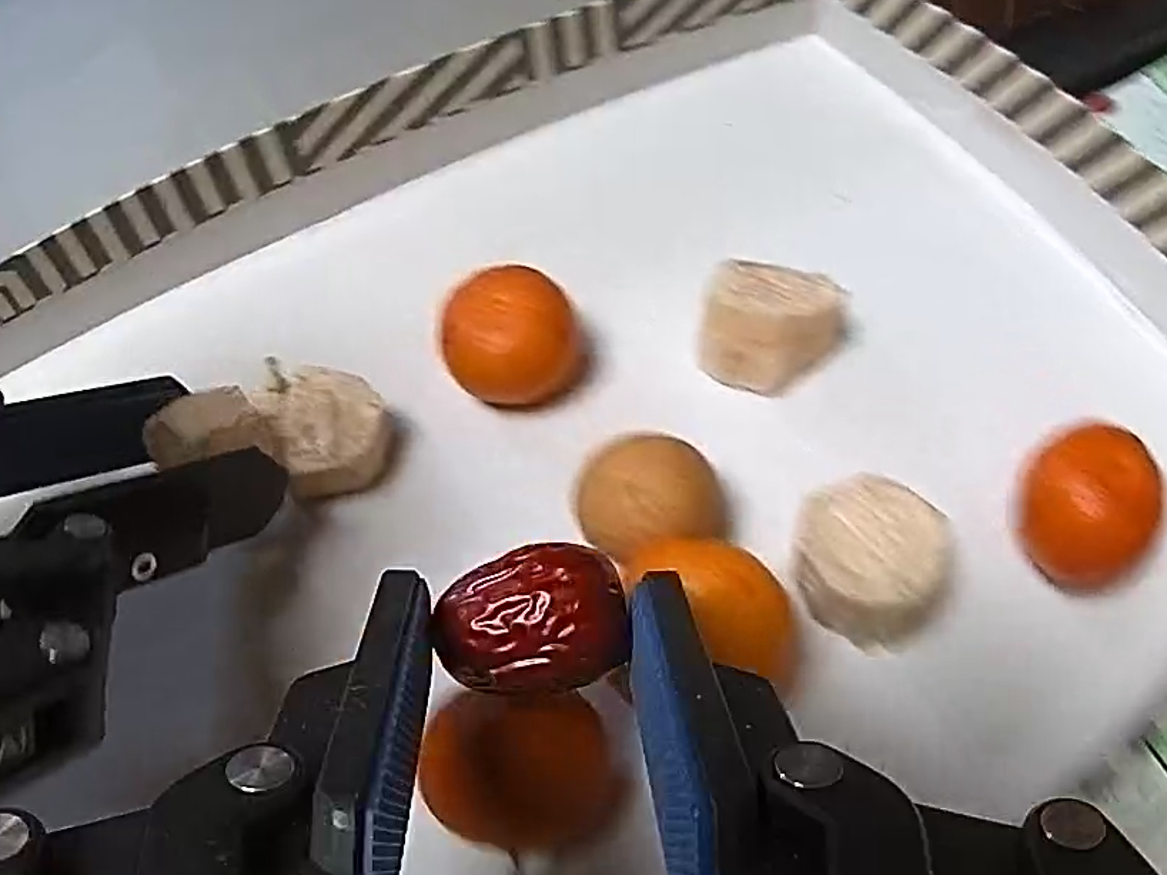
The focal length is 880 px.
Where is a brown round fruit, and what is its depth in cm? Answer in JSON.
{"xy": [645, 487], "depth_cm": 15.6}
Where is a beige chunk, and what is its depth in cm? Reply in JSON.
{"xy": [772, 320], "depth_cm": 18.0}
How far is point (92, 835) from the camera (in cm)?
7.2
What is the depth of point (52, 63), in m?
2.396
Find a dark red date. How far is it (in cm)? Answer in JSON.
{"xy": [525, 623], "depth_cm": 11.3}
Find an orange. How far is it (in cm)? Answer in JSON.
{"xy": [1089, 520], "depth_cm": 13.7}
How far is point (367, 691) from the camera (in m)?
0.092
